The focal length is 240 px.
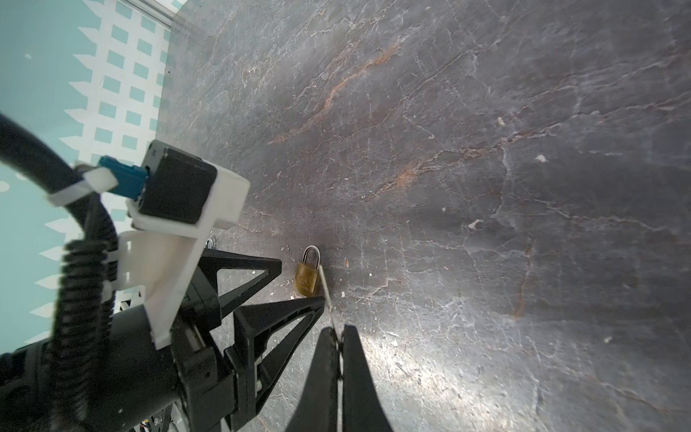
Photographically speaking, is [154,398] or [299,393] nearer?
[154,398]

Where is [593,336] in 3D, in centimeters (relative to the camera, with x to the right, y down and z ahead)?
(12.0, 5.7, 11.4)

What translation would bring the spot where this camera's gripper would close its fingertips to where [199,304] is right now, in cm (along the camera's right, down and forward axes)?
(-8.2, 0.3, 4.9)

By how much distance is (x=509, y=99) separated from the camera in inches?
5.68

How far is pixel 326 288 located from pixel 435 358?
0.098 metres

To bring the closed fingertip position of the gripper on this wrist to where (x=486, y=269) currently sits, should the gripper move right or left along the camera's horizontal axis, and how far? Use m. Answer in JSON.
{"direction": "right", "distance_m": 0.088}

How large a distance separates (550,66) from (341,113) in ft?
0.487

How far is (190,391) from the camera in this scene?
0.115 m

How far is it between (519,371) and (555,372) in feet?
0.049

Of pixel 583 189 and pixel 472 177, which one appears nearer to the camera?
pixel 583 189

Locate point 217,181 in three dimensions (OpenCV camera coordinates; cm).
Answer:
(-6.1, -1.2, 12.2)

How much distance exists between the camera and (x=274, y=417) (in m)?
0.239

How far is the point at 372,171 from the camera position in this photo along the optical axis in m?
0.198

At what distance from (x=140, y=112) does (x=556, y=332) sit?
34.73 inches

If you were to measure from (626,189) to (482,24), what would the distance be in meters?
0.120

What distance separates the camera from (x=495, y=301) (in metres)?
0.139

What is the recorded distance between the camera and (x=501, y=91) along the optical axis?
5.80 inches

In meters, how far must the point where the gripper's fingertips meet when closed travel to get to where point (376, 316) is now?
0.097

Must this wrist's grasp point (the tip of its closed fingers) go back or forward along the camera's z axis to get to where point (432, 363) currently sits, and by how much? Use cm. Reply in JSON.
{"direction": "forward", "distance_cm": 6.1}

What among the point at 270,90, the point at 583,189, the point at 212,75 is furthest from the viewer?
the point at 212,75

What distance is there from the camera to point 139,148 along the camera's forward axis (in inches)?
25.68

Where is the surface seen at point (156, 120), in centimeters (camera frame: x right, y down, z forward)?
(-51.4, -22.7, 67.6)

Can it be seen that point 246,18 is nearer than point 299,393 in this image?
No

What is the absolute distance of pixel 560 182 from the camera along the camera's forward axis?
12.7cm

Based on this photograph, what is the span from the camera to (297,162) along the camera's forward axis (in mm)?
259

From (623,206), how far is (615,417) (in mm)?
89

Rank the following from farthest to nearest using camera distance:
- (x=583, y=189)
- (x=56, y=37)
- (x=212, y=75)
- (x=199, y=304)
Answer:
(x=56, y=37) → (x=212, y=75) → (x=199, y=304) → (x=583, y=189)
